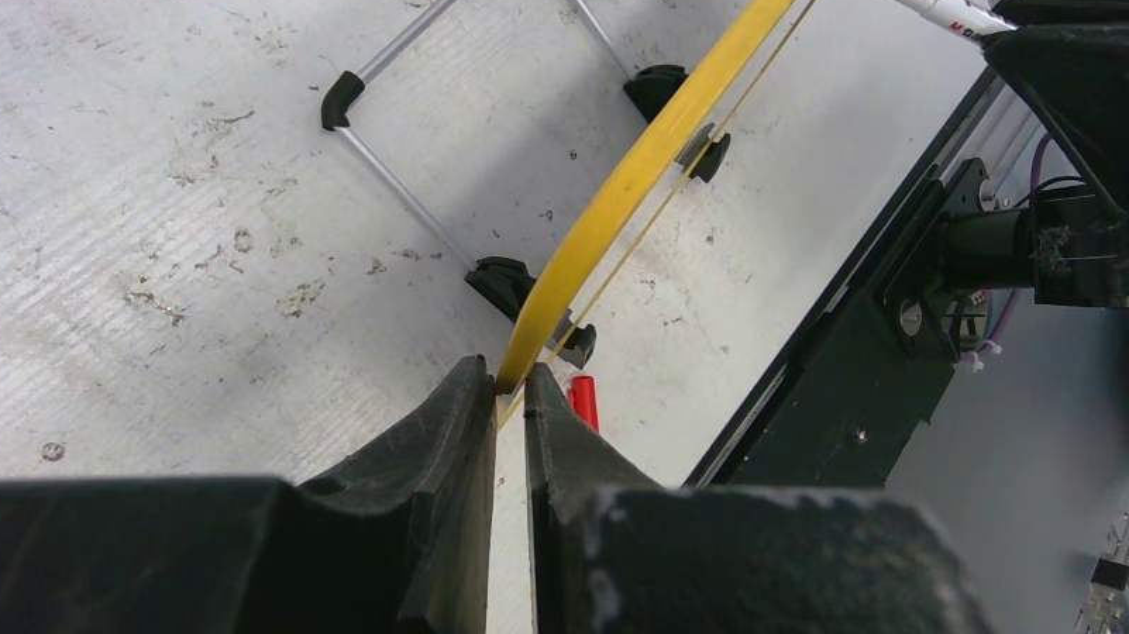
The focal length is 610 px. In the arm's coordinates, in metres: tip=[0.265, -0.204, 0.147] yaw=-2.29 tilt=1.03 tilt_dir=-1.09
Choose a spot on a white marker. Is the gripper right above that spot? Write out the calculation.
White marker: at (943, 7)
Spot straight below the gripper: (359, 352)
Offset right in the image ≈ 0.148 m
Offset up in the image ≈ 0.119 m
Image right, in the arm's axes = (cos(yaw), sin(yaw)) = (cos(-2.29), sin(-2.29)) = (-0.659, -0.752)
Image up, in the arm's axes = (-sin(yaw), cos(yaw)) = (0.752, -0.659)
Move = offset right × image right + offset up × image up = 0.148 × (-0.659, -0.752) + 0.119 × (0.752, -0.659) = (-0.008, -0.190) m
New position = tip + move = (0.265, -0.204) + (-0.008, -0.190) = (0.257, -0.394) m
Distance to move = √((-0.008)² + (-0.190)²) = 0.190 m
Lined up (within 0.02 m)? 0.190 ≥ 0.02, so no
